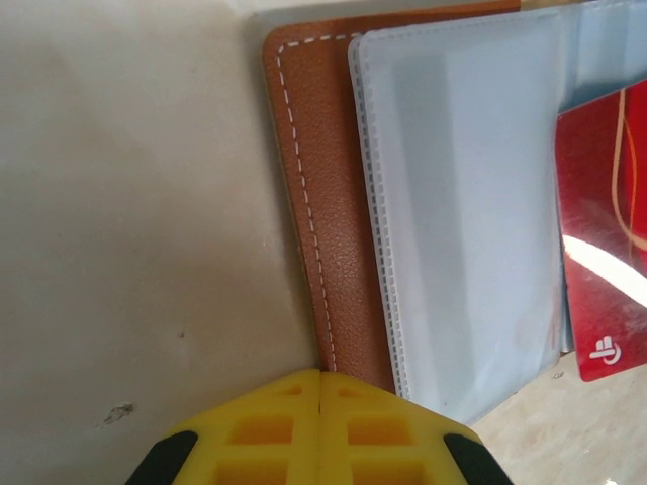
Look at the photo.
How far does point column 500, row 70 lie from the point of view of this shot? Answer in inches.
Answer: 3.3 in
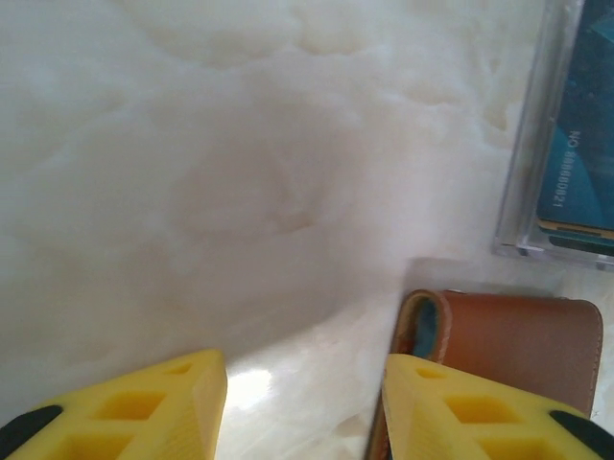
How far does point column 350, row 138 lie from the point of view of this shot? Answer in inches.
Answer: 4.1 in
